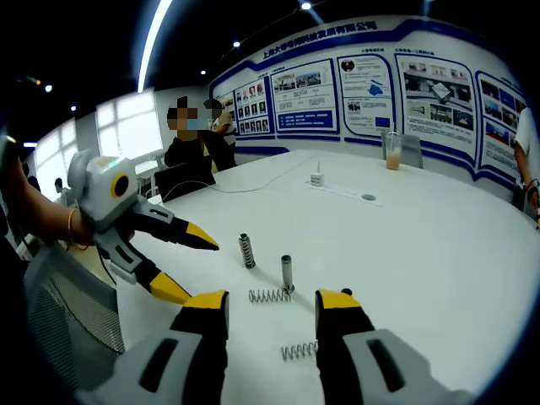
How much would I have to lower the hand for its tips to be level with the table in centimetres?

8.5

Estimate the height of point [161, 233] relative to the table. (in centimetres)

9.7

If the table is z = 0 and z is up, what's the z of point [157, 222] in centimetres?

11.2

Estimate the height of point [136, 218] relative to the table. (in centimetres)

12.5

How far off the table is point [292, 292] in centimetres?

0.0

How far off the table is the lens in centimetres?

19.7

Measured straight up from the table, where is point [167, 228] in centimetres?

10.0

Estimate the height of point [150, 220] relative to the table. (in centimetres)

11.6

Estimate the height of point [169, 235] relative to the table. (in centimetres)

9.2

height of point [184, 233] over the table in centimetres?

9.0

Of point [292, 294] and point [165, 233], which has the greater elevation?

point [165, 233]

